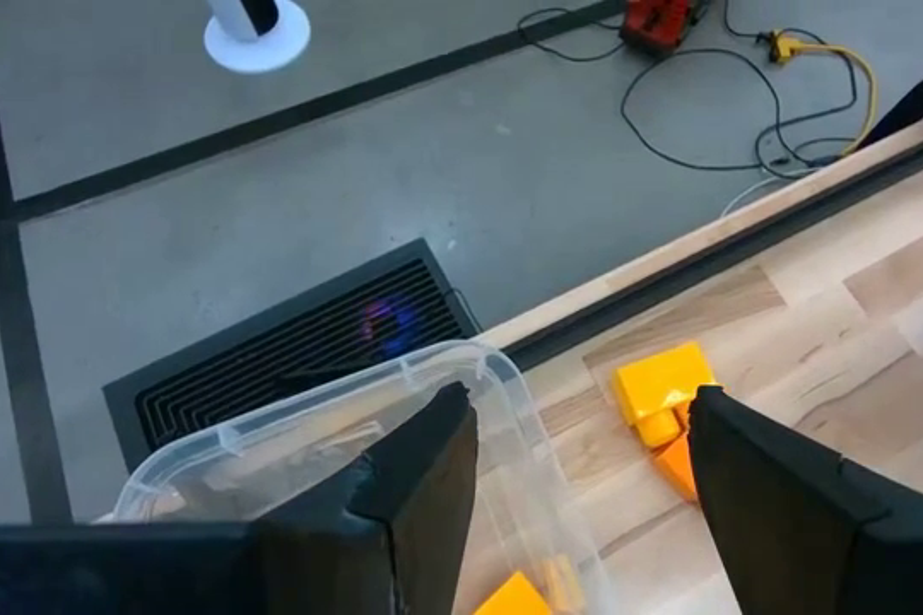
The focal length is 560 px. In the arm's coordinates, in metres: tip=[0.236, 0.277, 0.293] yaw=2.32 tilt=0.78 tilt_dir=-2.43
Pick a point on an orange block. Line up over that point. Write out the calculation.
Orange block: pixel (672, 458)
Where the gripper would land: (546, 497)
Gap right in the picture ≈ 0.091 m
Gap up in the picture ≈ 0.037 m
Picture right, in the arm's axes = (cos(yaw), sin(yaw)) = (cos(2.32), sin(2.32)) = (-0.681, 0.732)
Picture up, in the arm's axes = (-sin(yaw), cos(yaw)) = (-0.732, -0.681)
Move = gap right × picture right + gap up × picture up = 0.091 × (-0.681, 0.732) + 0.037 × (-0.732, -0.681) = (-0.089, 0.041) m
New position = tip + move = (0.236, 0.277) + (-0.089, 0.041) = (0.147, 0.318) m
Length of the move = √((-0.089)² + 0.041²) = 0.098 m
Lined up to begin with (within 0.02 m)? 0.098 ≥ 0.02, so no
